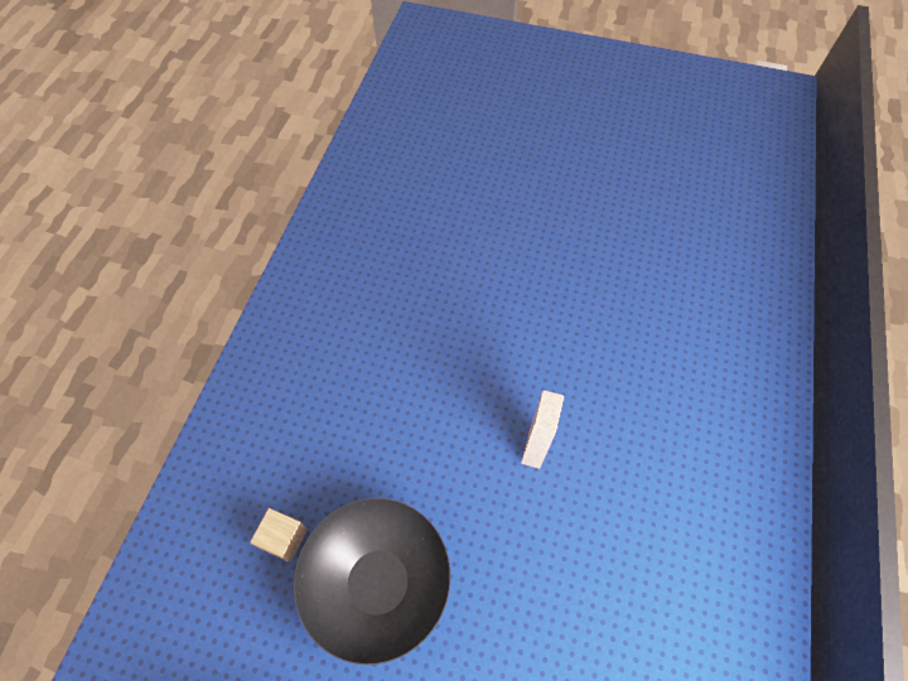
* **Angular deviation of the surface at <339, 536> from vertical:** 48°
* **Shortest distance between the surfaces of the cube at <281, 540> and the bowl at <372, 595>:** 1.0 inches
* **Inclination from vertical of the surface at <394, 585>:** 90°
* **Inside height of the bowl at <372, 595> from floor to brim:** 2.3 inches
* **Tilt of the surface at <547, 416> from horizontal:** 0°
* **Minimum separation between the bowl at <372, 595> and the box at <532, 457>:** 6.4 inches
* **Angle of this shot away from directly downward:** 28°
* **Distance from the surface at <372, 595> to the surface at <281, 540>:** 5.6 inches
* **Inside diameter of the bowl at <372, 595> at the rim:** 7.7 inches
